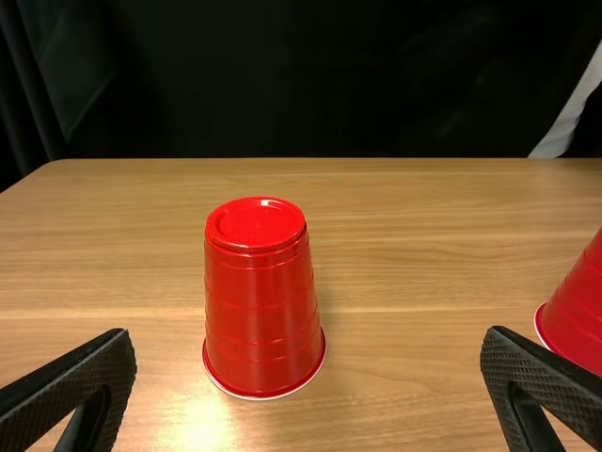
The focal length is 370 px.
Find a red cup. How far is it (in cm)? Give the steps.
Pixel: (264, 347)
Opposite edges: (264, 197), (264, 398)
Size in pixels = 398 - 197 = 201 px
Actual size ≈ 13.5 cm
Depth = focal length × actual size / size in pixels = 370 × 13.5 / 201 = 24.9 cm
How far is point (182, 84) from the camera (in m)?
0.595
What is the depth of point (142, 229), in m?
0.425
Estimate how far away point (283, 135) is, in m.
0.635
